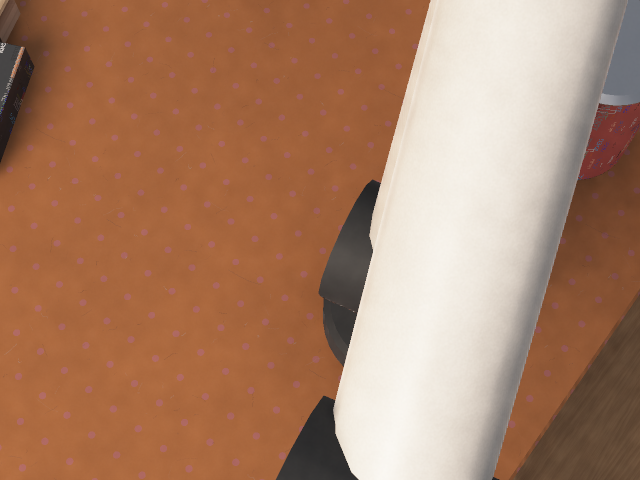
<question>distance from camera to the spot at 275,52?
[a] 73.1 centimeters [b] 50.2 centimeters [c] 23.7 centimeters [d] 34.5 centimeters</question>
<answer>[a]</answer>
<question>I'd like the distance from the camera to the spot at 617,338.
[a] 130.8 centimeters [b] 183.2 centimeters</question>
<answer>[a]</answer>
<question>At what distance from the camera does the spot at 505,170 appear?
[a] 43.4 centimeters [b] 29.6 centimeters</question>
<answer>[b]</answer>
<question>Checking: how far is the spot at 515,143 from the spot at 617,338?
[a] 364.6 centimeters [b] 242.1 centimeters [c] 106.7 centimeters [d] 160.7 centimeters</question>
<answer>[c]</answer>
